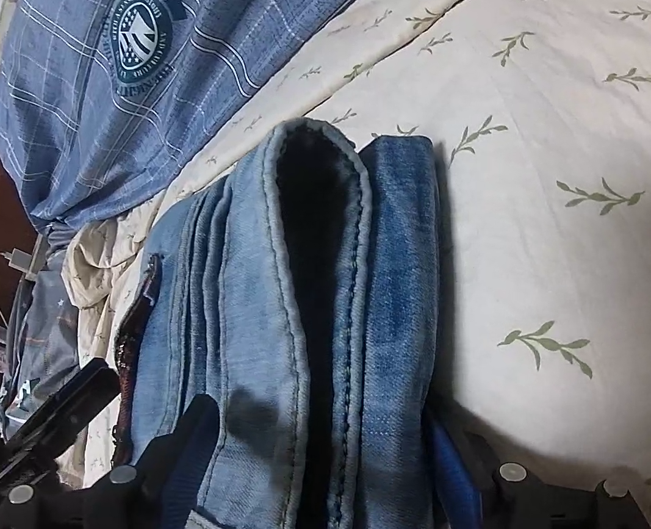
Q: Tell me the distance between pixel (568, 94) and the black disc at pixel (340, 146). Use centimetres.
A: Not in frame
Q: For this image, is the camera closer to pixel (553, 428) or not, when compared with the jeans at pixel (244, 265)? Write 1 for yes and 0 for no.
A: 1
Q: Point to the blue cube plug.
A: Not in the image
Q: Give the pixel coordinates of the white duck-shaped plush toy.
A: Not in the image
